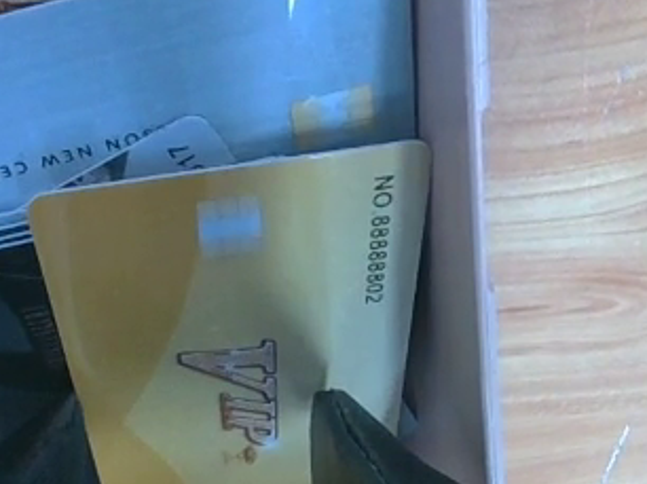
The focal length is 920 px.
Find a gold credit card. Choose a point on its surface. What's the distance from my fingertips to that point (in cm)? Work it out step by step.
Where the fingertips would meet: at (198, 391), depth ≈ 14.9 cm
Gold credit card: at (227, 273), depth ≈ 13.0 cm
Ahead = object depth - fingertip depth = 13.0 - 14.9 = -1.9 cm
Right of the fingertips ≈ 0.4 cm
Down from the fingertips ≈ -1.9 cm
Distance = √(ahead² + right² + down²) = √((-1.9)² + 0.4² + (-1.9)²) = 2.7 cm
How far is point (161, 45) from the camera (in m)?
0.111
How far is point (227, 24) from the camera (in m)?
0.111
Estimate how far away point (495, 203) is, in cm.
16.1
